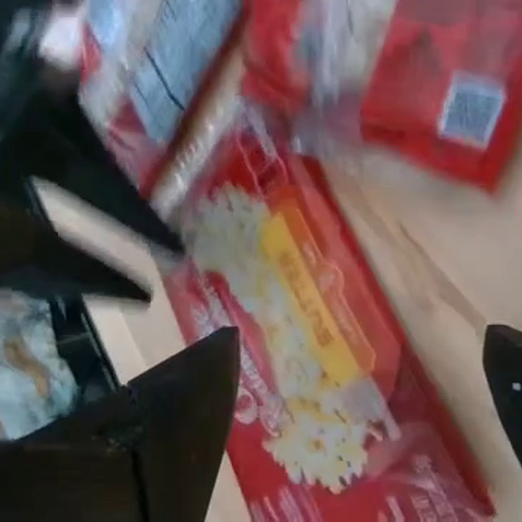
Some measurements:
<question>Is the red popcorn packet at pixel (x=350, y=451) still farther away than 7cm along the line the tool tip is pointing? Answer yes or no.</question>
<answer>no</answer>
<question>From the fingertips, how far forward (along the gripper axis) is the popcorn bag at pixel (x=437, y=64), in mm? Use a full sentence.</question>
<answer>Along the tool axis, the popcorn bag at pixel (x=437, y=64) sits beyond the tool tip by 33mm.</answer>
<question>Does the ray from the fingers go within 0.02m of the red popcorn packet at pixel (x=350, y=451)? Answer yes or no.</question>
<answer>no</answer>
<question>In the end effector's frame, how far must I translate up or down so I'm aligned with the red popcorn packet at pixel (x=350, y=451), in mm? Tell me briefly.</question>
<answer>It's 60mm down in the gripper's frame.</answer>
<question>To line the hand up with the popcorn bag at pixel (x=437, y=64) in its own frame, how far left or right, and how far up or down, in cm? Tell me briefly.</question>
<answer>The gripper should go 2.1cm right and 6.1cm up.</answer>
